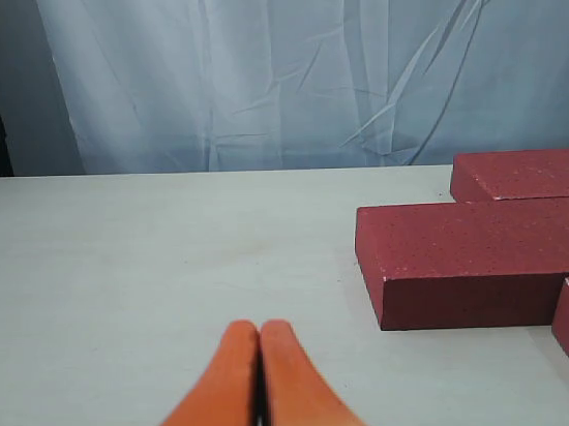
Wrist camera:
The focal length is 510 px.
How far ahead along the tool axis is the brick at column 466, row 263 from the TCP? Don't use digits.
Two hundred fifty-three millimetres
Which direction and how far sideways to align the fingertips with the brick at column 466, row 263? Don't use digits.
One hundred sixty millimetres to the right
